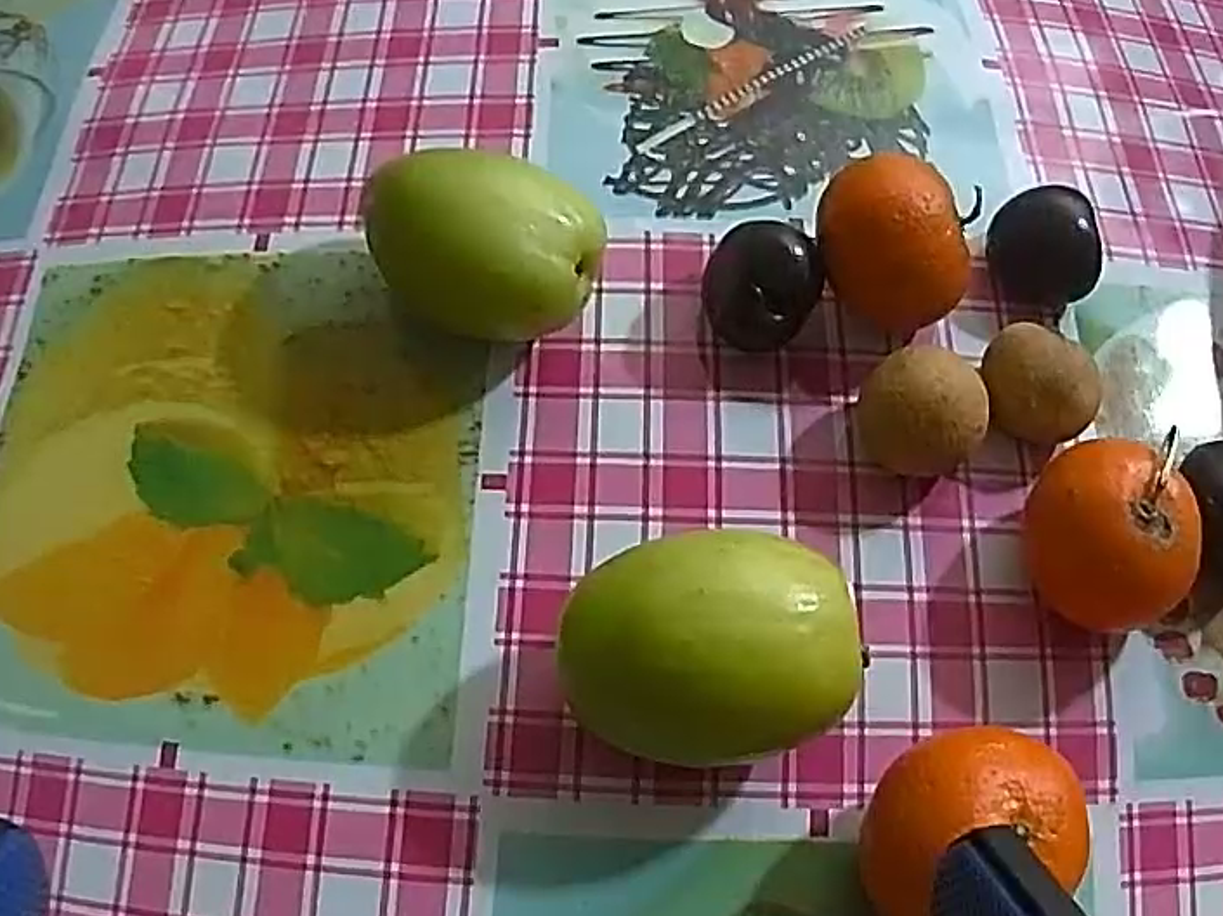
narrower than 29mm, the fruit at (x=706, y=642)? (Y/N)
N
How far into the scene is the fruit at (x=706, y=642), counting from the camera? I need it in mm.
162mm
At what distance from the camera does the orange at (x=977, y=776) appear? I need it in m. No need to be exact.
0.15m
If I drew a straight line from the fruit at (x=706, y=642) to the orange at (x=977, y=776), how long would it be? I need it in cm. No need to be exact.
5cm
